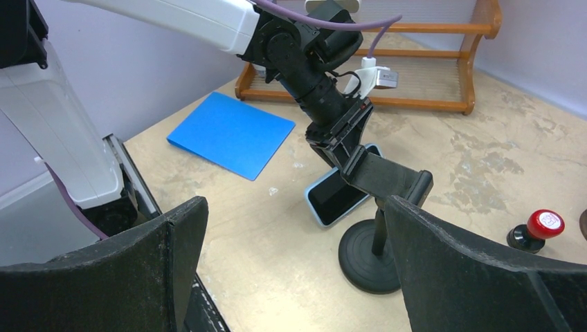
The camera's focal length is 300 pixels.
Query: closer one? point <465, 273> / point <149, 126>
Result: point <465, 273>
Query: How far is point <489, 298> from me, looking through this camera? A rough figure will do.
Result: 69 millimetres
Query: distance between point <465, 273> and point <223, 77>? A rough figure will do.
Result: 775 millimetres
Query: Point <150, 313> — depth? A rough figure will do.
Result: 92 millimetres
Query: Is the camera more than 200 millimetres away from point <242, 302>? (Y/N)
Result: Y
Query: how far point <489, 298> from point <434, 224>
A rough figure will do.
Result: 36 millimetres
